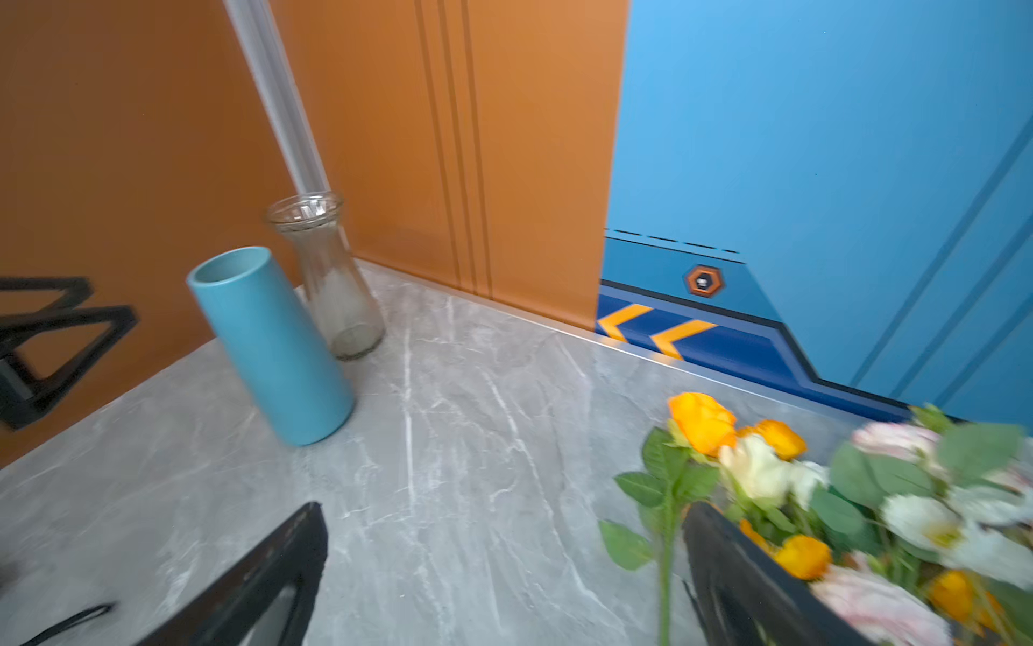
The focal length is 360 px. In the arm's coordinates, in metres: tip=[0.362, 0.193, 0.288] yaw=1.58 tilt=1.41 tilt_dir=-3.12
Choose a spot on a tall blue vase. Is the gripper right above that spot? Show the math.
Tall blue vase: pixel (256, 315)
Where the gripper would land: below the picture
Offset right in the picture: about -0.242 m
Offset up in the picture: about 0.237 m
Picture right, in the arm's axes = (cos(yaw), sin(yaw)) = (cos(1.58), sin(1.58)) = (-0.009, 1.000)
Picture up, in the arm's axes = (-sin(yaw), cos(yaw)) = (-1.000, -0.009)
Move = offset right * picture right + offset up * picture up = -0.242 * (-0.009, 1.000) + 0.237 * (-1.000, -0.009) = (-0.235, -0.244) m
Target = tip + move = (0.362, 0.193) + (-0.235, -0.244) = (0.127, -0.051) m
Distance to move = sqrt((-0.235)^2 + (-0.244)^2) = 0.339 m
Lined up (within 0.02 m)? 0.339 >= 0.02, so no
